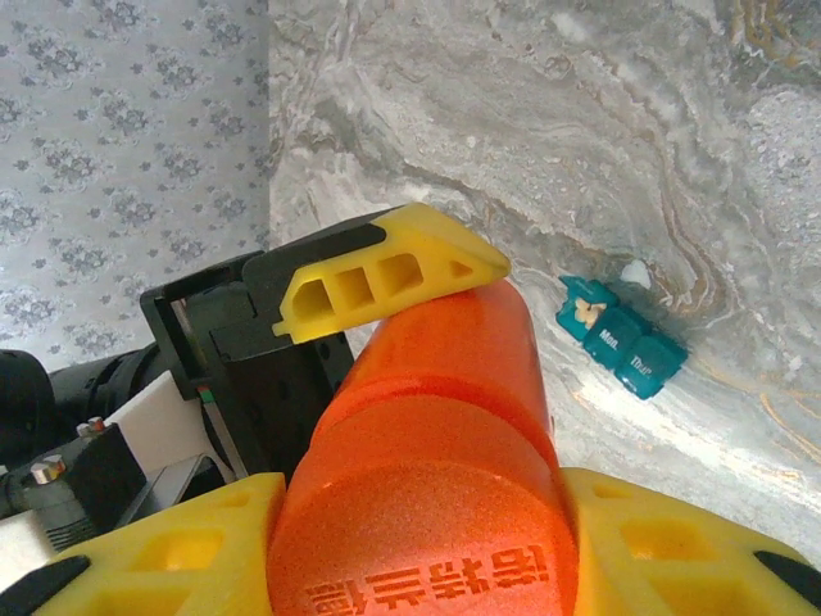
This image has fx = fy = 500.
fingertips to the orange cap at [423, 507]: 22 mm
